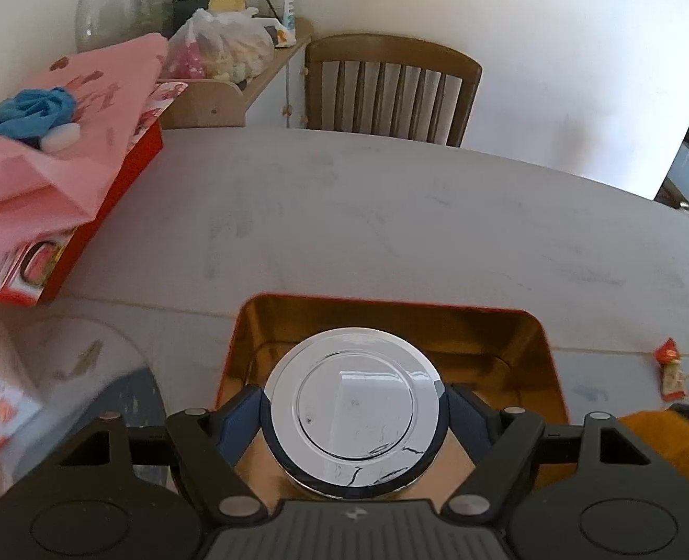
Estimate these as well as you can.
[request] From where this photo was taken, how far away is the spot at (332, 226)? Reply in plain English.
[reply] 36.6 cm or so.
[request] Find the depth of the spot at (534, 161). Reply in plain English.
[reply] The spot at (534, 161) sits about 112.7 cm away.
[request] How far does the spot at (230, 294) lie from the point of view of this shot? Reply in plain English.
[reply] Estimated at 30.5 cm.
[request] i need the depth for the spot at (424, 285)
Reply in plain English.
[reply] That's 32.1 cm.
[request] Find the distance between the spot at (278, 445) and the spot at (534, 161). Reply in plain English.
[reply] They're about 126.9 cm apart.
[request] Farther one, the spot at (597, 402) or the spot at (395, 113)? Reply in plain English.
[reply] The spot at (395, 113) is the more distant one.
